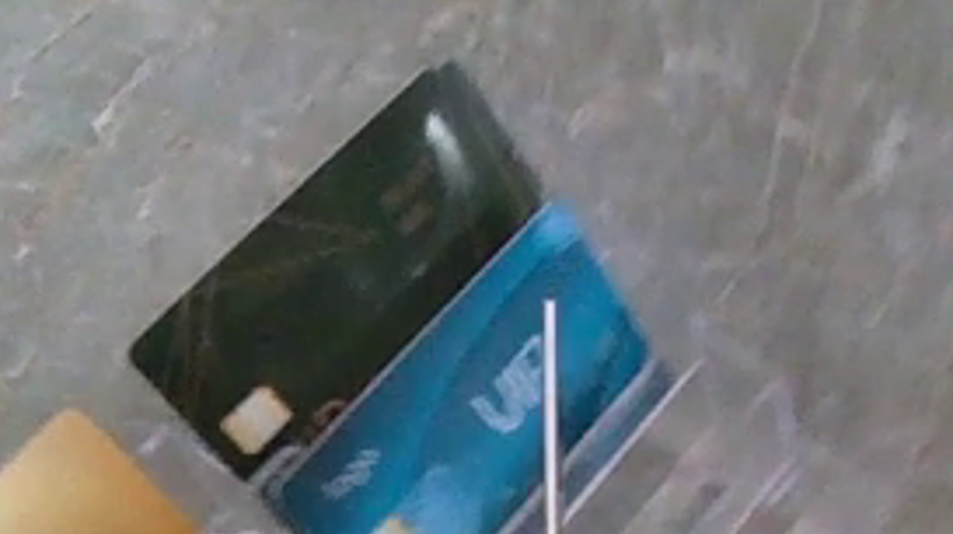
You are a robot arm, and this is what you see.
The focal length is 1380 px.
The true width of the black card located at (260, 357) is 4 cm.
